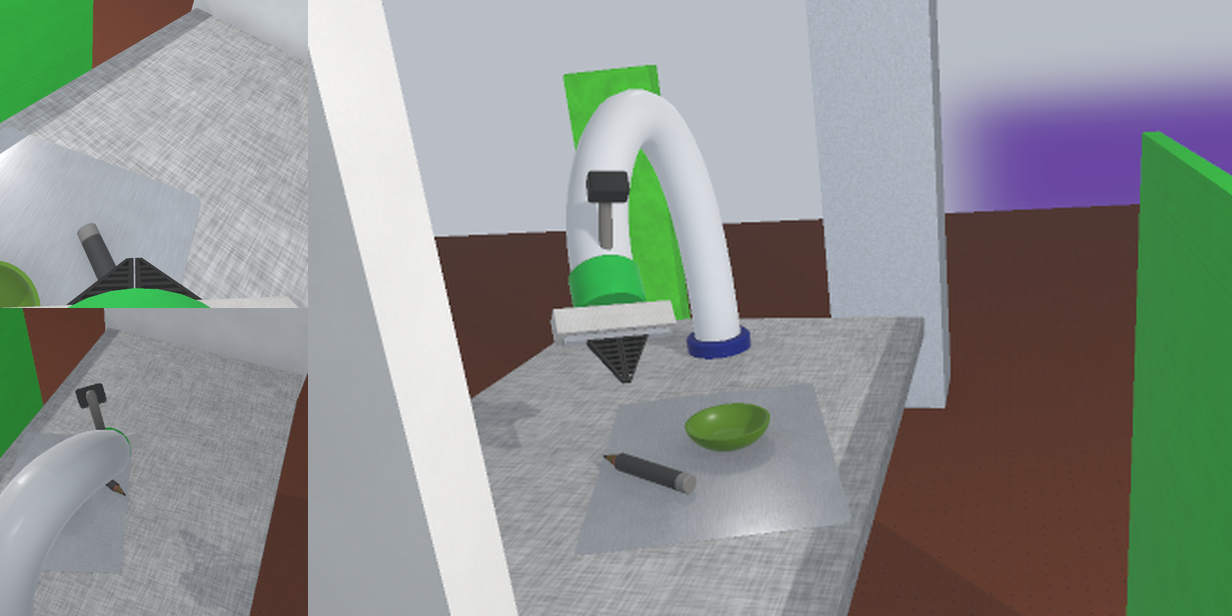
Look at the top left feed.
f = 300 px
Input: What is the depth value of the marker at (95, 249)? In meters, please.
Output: 0.245m
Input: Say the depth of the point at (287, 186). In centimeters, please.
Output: 34.9cm
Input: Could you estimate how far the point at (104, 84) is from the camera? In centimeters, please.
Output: 40.2cm
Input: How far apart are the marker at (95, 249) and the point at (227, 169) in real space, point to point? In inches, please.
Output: 7.1in
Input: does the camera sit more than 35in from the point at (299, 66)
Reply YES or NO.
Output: NO
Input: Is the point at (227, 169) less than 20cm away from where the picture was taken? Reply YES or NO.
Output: NO
